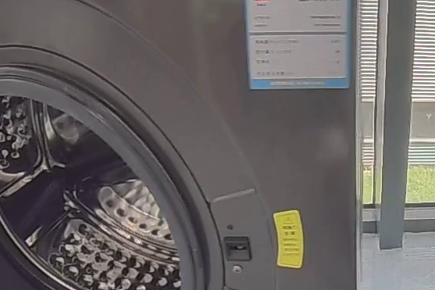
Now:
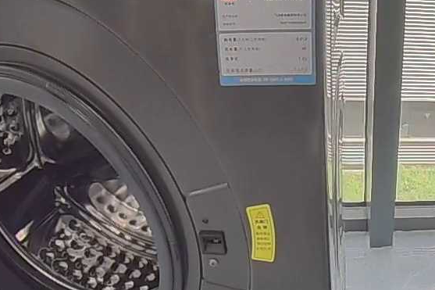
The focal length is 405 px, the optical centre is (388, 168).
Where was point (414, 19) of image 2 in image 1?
[414, 19]
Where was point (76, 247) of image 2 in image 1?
[87, 252]
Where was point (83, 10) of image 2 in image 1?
[105, 10]
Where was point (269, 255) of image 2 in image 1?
[296, 261]
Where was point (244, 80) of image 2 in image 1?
[275, 83]
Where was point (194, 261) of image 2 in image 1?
[217, 267]
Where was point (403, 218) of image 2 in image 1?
[413, 220]
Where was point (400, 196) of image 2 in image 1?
[407, 198]
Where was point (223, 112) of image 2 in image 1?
[251, 115]
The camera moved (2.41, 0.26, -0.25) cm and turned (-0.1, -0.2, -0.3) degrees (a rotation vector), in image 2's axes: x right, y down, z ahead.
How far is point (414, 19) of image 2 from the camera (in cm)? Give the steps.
Match in image 1: (414, 19)
Lens distortion: too large to triangulate
Estimated depth ≈ 102.1 cm
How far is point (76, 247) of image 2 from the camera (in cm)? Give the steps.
Match in image 1: (87, 252)
Lens distortion: too large to triangulate
Estimated depth ≈ 47.5 cm
